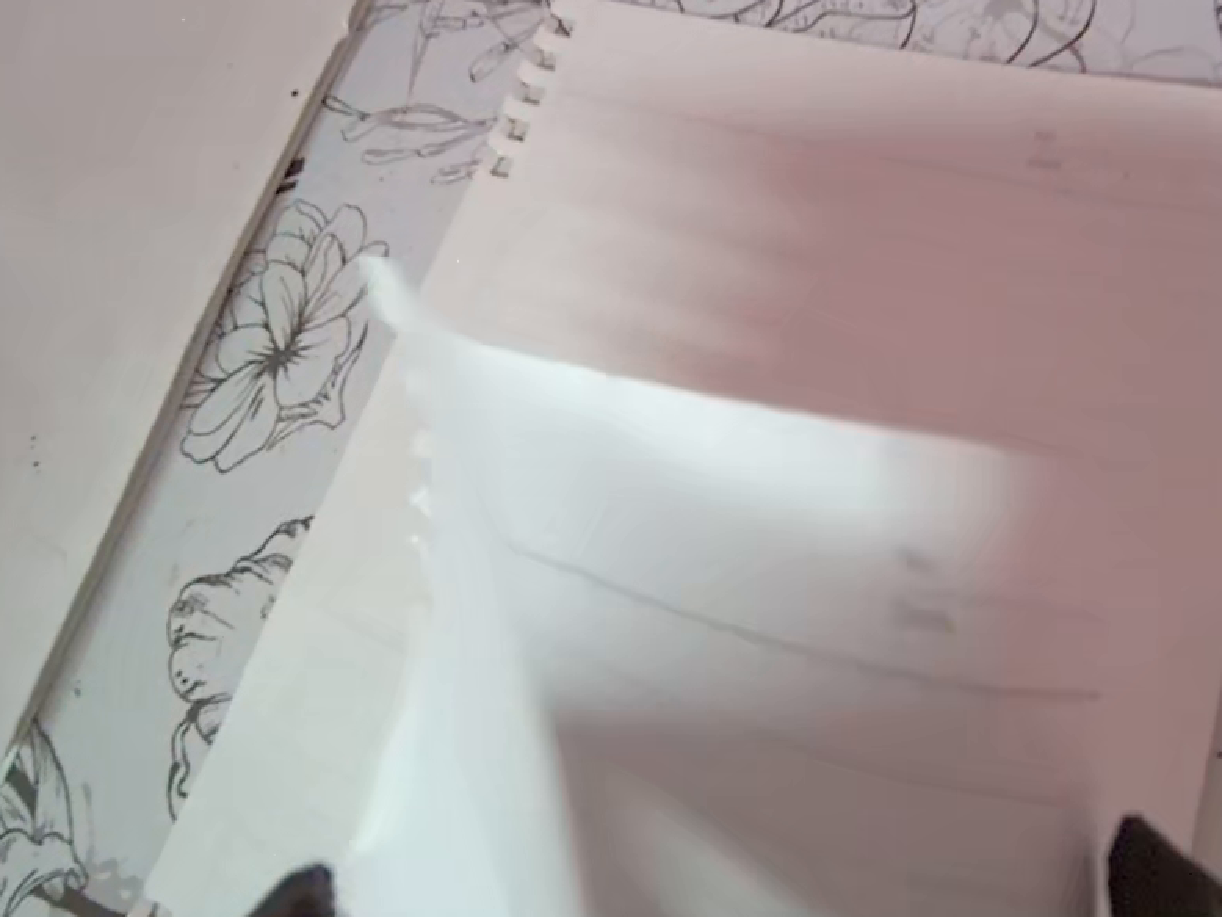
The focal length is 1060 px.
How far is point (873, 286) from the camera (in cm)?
21.7
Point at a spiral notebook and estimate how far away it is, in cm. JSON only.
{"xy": [898, 301], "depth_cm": 21.4}
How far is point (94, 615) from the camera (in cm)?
23.9
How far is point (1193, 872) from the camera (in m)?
0.098
